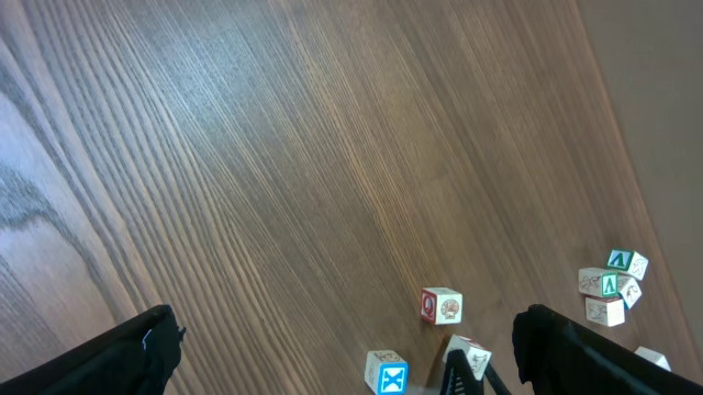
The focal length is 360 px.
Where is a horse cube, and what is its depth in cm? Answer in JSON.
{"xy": [437, 296], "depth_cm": 35.0}
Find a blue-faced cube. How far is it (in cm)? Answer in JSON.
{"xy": [387, 371], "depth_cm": 32.8}
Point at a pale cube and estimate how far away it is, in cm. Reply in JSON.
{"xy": [604, 308], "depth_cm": 43.8}
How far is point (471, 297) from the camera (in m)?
0.399
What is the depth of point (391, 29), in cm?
36.8
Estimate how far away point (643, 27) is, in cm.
41.4
